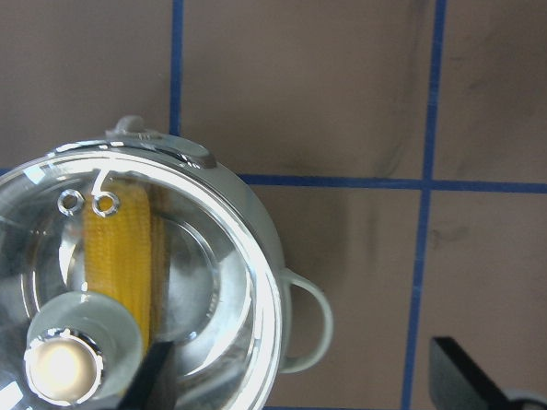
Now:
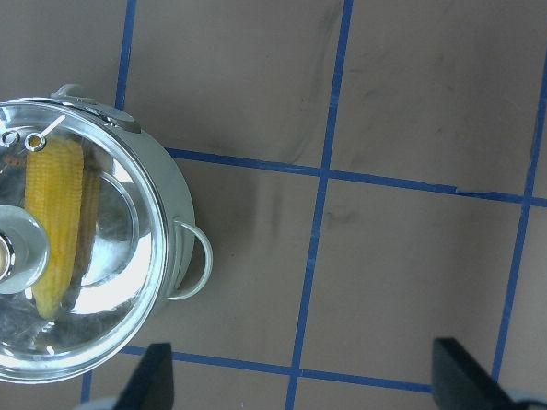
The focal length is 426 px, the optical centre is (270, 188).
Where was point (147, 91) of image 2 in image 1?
[207, 108]
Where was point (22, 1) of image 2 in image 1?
[44, 13]
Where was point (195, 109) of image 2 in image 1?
[266, 124]
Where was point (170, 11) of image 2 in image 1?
[225, 8]
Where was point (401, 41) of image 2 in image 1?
[509, 16]
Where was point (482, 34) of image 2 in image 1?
out of view
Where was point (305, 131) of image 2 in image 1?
[399, 137]
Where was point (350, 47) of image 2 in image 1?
[447, 30]
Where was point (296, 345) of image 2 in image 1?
[406, 385]
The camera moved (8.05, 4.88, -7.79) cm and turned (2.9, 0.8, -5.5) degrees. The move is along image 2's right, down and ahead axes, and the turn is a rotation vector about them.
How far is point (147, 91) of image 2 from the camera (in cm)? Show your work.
Match in image 1: (207, 108)
Lens distortion: small
Corrected for the turn = (207, 108) rotated by (-2.9, -0.8, 5.5) degrees = (208, 124)
Shift in x = 208 - 147 = 61 px
Pixels from centre = 208 - 270 = -62 px
Depth = (focal length * move right - pixels from centre * move ahead) / shift = (426 * 8.05 - (-62) * (-7.79)) / 61 = (3429.3 - 482.98) / 61 = 2946.32 / 61 = 48.3 cm
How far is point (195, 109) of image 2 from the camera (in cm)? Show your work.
Match in image 1: (266, 124)
Lens distortion: small
Corrected for the turn = (266, 124) rotated by (-2.9, -0.8, 5.5) degrees = (265, 145)
Shift in x = 265 - 195 = 70 px
Pixels from centre = 265 - 270 = -5 px
Depth = (focal length * move right - pixels from centre * move ahead) / shift = (426 * 8.05 - (-5) * (-7.79)) / 70 = (3429.3 - 38.95) / 70 = 3390.35 / 70 = 48.4 cm
